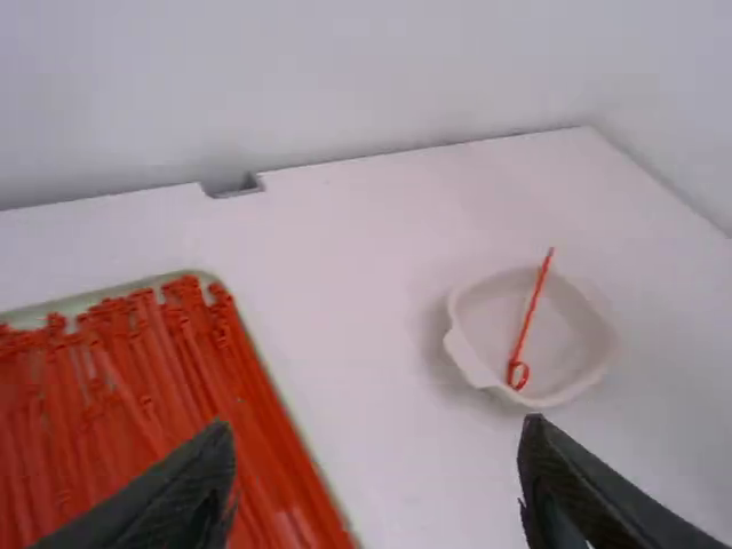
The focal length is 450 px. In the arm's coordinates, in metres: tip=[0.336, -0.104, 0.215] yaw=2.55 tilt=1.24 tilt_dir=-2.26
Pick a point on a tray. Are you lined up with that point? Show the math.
Tray: at (259, 344)
Going straight down, the gripper lands: below the image
Gap right in the image ≈ -0.037 m
Gap up in the image ≈ 0.185 m
Image right, in the arm's axes = (cos(yaw), sin(yaw)) = (cos(2.55), sin(2.55)) = (-0.830, 0.558)
Image up, in the arm's axes = (-sin(yaw), cos(yaw)) = (-0.558, -0.830)
Move = gap right × image right + gap up × image up = -0.037 × (-0.830, 0.558) + 0.185 × (-0.558, -0.830) = (-0.073, -0.174) m
New position = tip + move = (0.336, -0.104) + (-0.073, -0.174) = (0.263, -0.278) m
Distance to move = √((-0.073)² + (-0.174)²) = 0.189 m
Lined up (within 0.02 m)? 0.189 ≥ 0.02, so no
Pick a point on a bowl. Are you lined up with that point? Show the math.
Bowl: at (468, 353)
Going straight down, the gripper lands: below the image
Gap right in the image ≈ 0.142 m
Gap up in the image ≈ 0.185 m
Image right, in the arm's axes = (cos(yaw), sin(yaw)) = (cos(2.55), sin(2.55)) = (-0.830, 0.558)
Image up, in the arm's axes = (-sin(yaw), cos(yaw)) = (-0.558, -0.830)
Move = gap right × image right + gap up × image up = 0.142 × (-0.830, 0.558) + 0.185 × (-0.558, -0.830) = (-0.221, -0.074) m
New position = tip + move = (0.336, -0.104) + (-0.221, -0.074) = (0.115, -0.178) m
Distance to move = √((-0.221)² + (-0.074)²) = 0.233 m
Lined up (within 0.02 m)? 0.233 ≥ 0.02, so no
